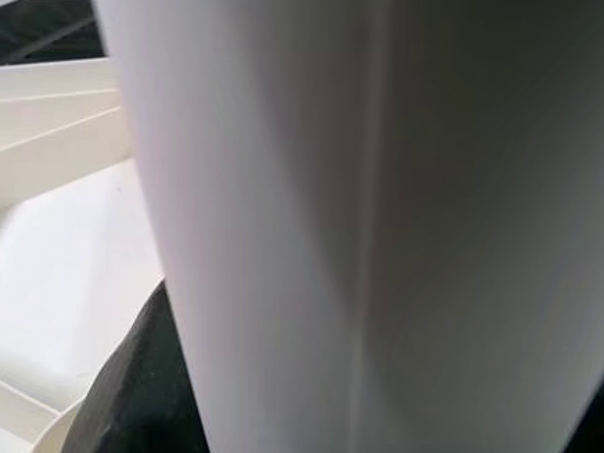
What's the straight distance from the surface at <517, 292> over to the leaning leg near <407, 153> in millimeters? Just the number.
19
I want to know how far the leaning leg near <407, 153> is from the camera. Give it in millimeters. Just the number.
46
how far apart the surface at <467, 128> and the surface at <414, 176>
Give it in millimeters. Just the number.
6
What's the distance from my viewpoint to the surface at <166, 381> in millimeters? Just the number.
62
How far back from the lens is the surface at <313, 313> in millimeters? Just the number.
56
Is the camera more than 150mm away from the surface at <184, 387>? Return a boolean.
False
